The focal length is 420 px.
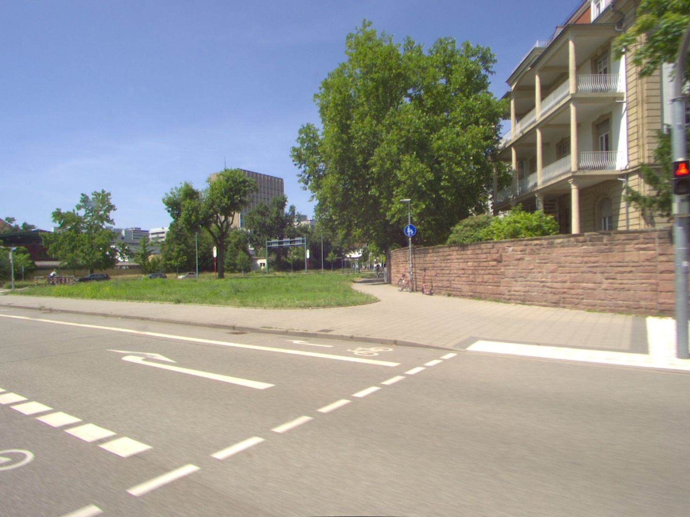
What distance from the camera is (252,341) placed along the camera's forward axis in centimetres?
966

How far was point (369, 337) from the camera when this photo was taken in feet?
30.7

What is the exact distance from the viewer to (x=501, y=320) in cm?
1139

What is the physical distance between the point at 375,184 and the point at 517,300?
16091 millimetres

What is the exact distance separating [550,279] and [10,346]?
48.1 ft

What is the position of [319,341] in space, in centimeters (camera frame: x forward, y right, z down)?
(963, -57, 182)

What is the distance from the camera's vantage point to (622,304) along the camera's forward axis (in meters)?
11.8

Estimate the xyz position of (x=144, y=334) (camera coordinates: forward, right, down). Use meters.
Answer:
(11.03, -5.17, 1.88)

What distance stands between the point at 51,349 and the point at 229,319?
498 cm

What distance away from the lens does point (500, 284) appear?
1552 cm

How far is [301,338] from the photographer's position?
1003 centimetres

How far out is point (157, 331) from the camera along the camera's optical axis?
37.5 ft

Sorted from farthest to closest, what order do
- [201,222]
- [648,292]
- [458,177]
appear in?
[201,222], [458,177], [648,292]

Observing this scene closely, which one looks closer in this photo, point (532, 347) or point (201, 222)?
point (532, 347)

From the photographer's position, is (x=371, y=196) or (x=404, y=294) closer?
(x=404, y=294)

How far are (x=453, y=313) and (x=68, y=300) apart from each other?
2051cm

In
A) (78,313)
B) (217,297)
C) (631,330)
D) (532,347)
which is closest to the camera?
(532,347)

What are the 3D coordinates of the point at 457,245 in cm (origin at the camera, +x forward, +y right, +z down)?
(1782, 479, -53)

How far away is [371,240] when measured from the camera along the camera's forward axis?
43.8 meters

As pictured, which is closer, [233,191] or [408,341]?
[408,341]

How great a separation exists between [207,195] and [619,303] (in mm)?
38004

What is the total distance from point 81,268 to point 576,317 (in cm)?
8268

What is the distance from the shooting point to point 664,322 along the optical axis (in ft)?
33.7
